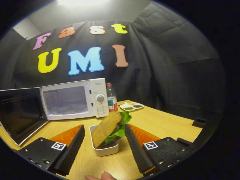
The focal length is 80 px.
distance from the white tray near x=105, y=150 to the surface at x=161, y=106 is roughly 31 inches
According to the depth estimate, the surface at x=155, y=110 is 19 inches from the camera.
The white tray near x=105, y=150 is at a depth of 6 inches.
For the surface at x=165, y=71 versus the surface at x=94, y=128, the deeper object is the surface at x=165, y=71.
